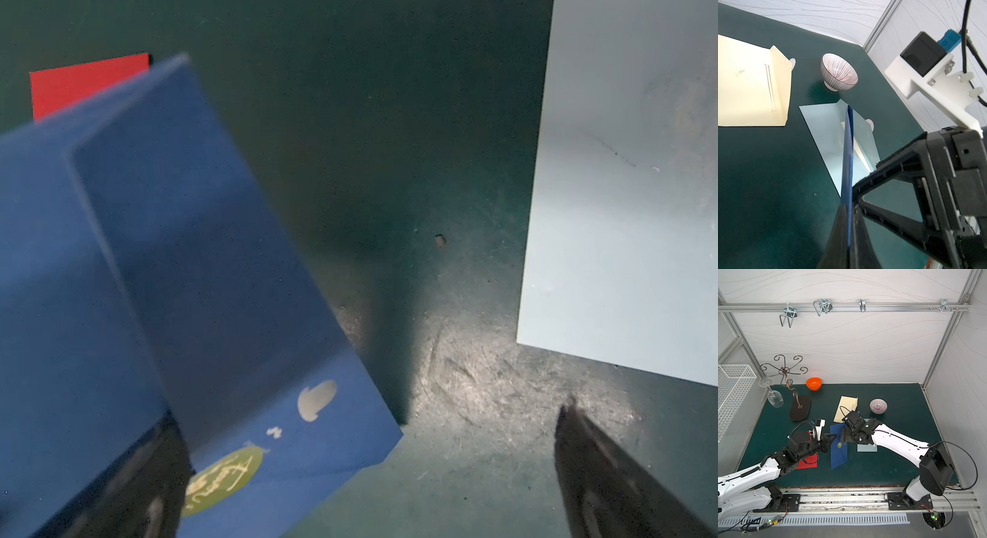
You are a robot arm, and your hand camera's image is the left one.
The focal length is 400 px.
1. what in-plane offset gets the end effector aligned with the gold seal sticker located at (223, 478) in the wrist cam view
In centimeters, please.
left by 4.3 cm and down by 3.4 cm
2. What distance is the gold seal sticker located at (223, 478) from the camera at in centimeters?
12.1 cm
